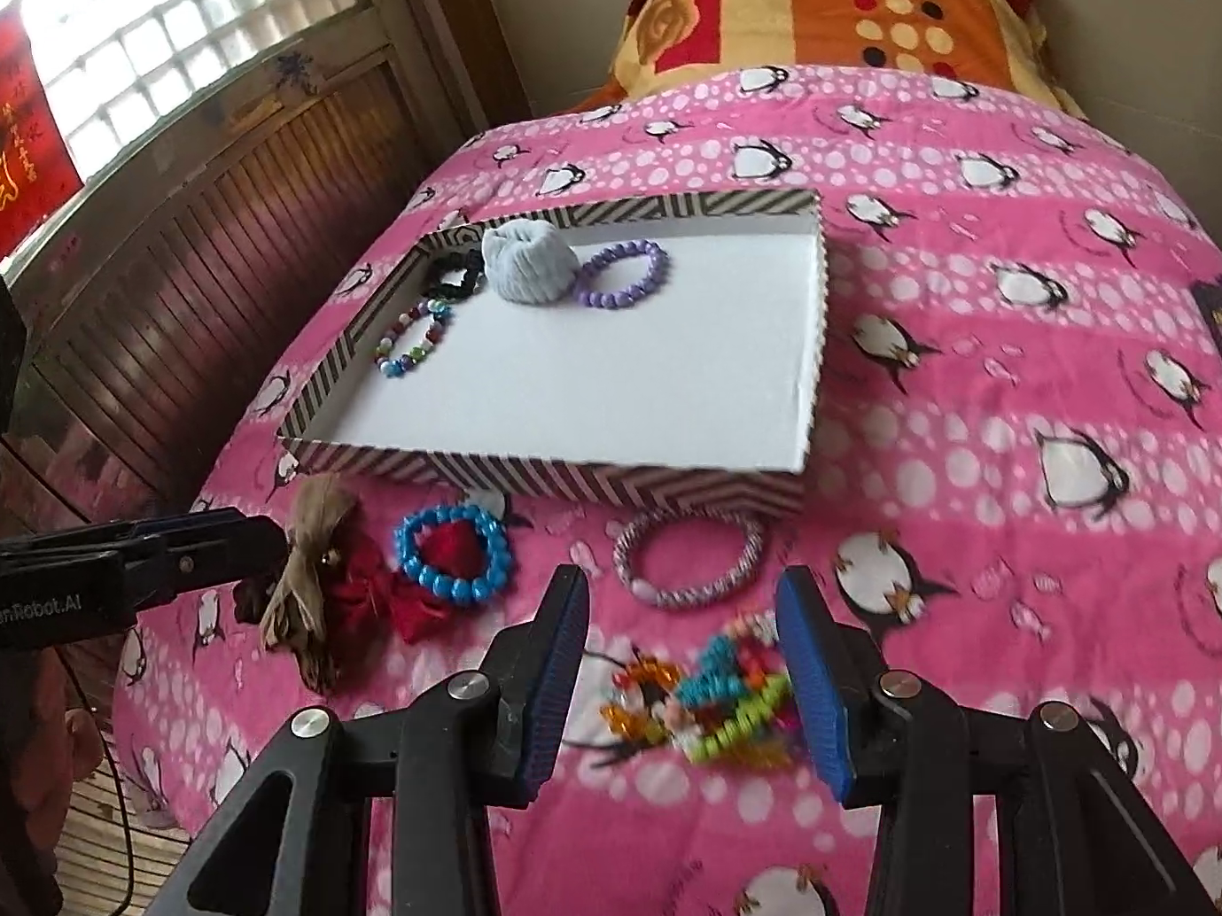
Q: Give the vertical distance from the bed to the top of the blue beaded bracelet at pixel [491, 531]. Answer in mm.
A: 20
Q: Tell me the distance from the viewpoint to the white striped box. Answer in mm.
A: 227
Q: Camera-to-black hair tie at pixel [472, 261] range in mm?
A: 407
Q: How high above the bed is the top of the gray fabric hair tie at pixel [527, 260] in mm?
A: 47
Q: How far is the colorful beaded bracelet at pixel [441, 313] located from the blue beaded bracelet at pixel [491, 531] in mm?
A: 208
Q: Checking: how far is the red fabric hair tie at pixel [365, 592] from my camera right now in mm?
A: 231
